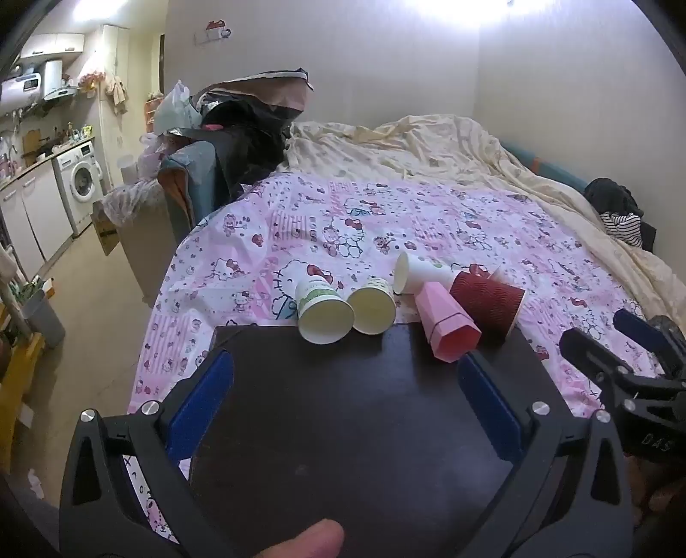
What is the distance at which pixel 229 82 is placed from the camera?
0.927m

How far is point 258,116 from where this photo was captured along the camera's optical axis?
3.060ft

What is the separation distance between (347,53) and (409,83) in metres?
0.436

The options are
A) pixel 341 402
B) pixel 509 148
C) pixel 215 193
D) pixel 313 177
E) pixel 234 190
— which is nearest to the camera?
pixel 341 402

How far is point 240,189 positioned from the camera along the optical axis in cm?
64.9

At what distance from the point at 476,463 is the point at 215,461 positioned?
0.907 ft

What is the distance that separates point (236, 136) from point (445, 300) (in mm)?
794

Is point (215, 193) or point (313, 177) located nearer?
point (215, 193)

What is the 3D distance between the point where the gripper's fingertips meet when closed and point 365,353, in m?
0.217

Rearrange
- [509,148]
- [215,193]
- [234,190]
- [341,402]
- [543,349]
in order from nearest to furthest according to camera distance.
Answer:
[341,402] < [543,349] < [215,193] < [234,190] < [509,148]

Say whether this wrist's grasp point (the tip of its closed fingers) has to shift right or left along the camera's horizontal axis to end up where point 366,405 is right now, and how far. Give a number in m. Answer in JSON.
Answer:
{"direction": "right", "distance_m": 0.025}

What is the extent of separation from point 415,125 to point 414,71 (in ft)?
1.446

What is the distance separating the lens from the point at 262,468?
0.198 m

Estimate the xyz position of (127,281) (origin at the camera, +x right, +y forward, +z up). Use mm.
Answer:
(-1226, 1124, -35)

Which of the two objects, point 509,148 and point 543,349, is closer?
point 543,349

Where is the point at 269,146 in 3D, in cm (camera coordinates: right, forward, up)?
(-32.7, 102.7, 56.4)

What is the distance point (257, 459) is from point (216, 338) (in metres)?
0.176

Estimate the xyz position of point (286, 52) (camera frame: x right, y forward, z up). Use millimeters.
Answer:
(-333, 1095, 1283)

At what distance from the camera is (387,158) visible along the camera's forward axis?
1155 mm

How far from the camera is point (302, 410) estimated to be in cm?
26.0

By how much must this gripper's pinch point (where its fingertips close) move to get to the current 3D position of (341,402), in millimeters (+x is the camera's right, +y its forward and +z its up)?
(-3, 143, -109)

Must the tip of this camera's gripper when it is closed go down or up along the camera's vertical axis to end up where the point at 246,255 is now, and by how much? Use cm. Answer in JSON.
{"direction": "up", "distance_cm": 7.1}

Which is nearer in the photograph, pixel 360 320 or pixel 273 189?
pixel 360 320

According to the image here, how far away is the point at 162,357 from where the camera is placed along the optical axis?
29.5 centimetres

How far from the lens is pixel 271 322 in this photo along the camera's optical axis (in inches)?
14.27

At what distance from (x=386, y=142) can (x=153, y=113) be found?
2.907 meters

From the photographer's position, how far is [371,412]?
0.876 ft
